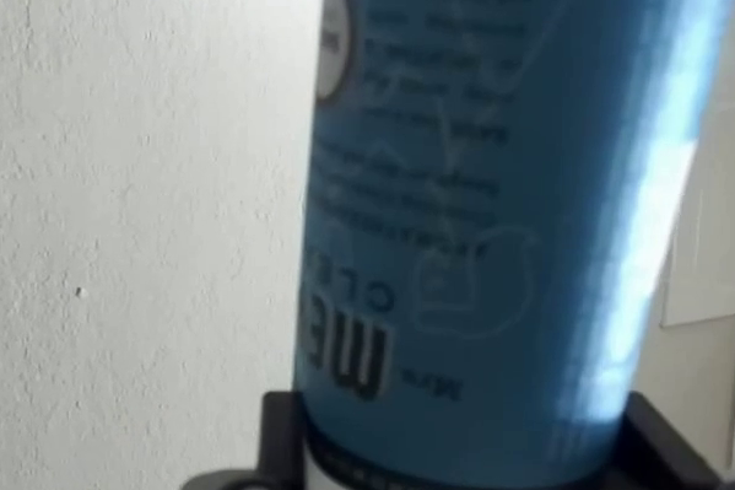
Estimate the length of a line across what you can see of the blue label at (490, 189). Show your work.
True size: about 4.8 cm
Edge pixels: (309, 173), (676, 206)
Apparent size = sqrt((676 - 309)^2 + (206 - 173)^2) = 368 px
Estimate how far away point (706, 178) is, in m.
1.013
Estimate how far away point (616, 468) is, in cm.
13.6
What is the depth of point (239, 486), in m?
0.119
